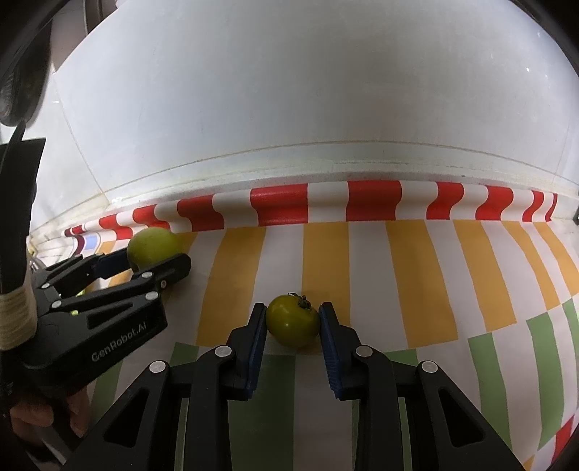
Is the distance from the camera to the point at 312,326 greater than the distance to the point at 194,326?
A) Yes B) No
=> B)
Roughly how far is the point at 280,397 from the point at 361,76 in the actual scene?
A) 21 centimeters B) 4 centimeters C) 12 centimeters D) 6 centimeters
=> A)
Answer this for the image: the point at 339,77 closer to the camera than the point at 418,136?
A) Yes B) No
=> A)
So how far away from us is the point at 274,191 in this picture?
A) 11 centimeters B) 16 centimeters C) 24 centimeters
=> B)
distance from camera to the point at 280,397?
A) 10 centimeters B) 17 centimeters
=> A)
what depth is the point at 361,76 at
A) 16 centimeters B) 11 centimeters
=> B)
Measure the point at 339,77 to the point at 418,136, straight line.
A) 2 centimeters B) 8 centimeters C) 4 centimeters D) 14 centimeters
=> B)
